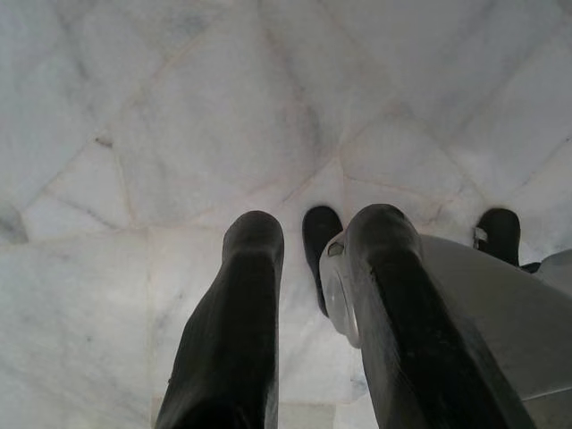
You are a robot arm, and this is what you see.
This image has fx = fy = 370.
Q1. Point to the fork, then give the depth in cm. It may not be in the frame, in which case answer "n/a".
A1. n/a

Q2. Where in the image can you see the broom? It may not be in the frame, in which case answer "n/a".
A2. n/a

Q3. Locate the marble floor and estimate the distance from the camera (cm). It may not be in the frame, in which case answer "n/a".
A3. x=179, y=106, 59.5 cm

